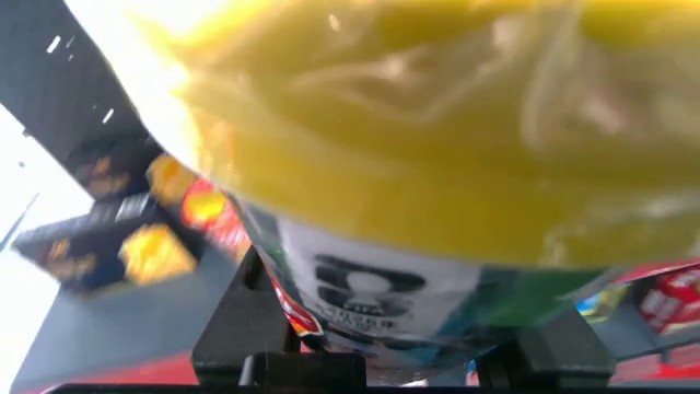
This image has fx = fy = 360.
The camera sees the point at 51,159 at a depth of 20 in.
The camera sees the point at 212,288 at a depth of 16 in.
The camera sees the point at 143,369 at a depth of 14 in.
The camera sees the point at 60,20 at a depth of 15 in.
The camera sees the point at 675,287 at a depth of 24 in.
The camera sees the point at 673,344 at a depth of 25 in.
